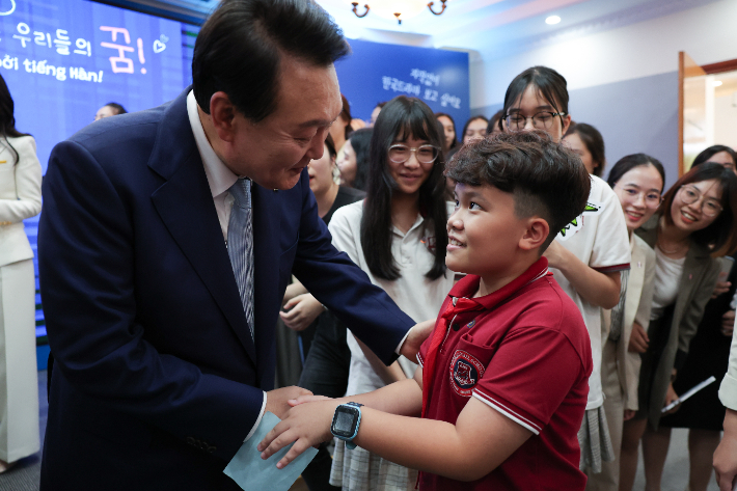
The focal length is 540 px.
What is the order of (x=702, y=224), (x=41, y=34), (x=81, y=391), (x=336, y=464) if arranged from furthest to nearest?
1. (x=41, y=34)
2. (x=702, y=224)
3. (x=336, y=464)
4. (x=81, y=391)

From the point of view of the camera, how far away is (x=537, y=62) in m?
7.25

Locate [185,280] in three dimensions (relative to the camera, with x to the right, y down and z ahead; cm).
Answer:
(-34, 6, 99)

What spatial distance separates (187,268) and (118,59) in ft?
16.2

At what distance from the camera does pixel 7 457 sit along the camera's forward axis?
8.95ft

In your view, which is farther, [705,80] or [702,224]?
[705,80]

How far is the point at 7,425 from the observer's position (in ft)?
8.93

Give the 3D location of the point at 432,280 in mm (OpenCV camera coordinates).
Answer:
(210, 116, 1785)

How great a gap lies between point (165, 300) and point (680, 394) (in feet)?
8.59

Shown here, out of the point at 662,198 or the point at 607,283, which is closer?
the point at 607,283

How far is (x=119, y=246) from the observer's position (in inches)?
37.0

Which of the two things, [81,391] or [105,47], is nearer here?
[81,391]

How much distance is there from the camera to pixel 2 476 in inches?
106

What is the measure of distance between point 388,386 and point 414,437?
0.33 metres

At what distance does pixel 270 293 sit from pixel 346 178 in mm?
2133

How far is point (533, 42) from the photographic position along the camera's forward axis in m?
7.16

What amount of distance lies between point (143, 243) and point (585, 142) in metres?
2.16

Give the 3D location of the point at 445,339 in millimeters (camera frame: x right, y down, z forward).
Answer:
(163, 200, 1145)

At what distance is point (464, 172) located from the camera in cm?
110

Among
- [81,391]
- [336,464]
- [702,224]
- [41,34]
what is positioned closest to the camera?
[81,391]

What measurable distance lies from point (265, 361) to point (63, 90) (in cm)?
474

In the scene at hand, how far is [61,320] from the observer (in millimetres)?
906

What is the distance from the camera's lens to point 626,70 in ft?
20.6
